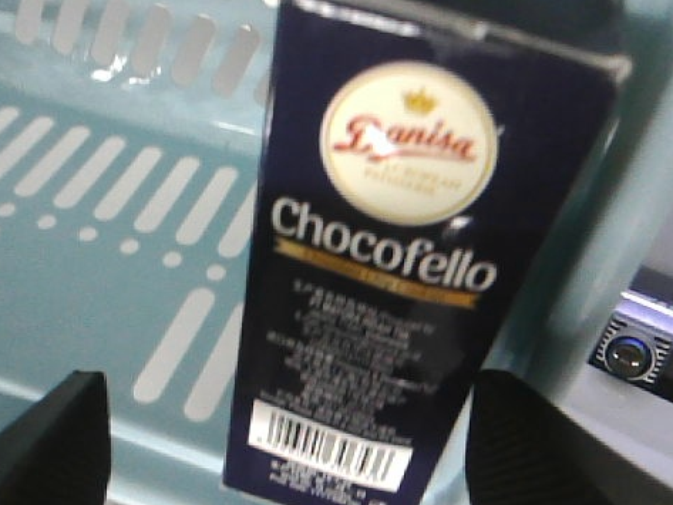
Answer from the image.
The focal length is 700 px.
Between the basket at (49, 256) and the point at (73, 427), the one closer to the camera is the point at (73, 427).
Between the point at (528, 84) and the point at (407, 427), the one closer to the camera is the point at (528, 84).
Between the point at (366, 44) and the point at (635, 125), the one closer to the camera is the point at (366, 44).
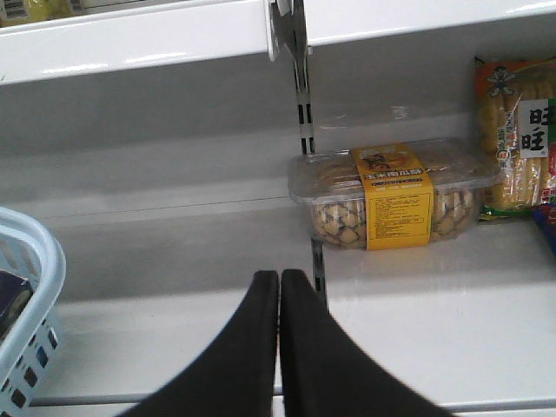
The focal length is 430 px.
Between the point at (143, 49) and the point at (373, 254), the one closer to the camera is the point at (143, 49).
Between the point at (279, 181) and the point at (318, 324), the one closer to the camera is the point at (318, 324).
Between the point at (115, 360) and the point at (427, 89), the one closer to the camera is the point at (115, 360).
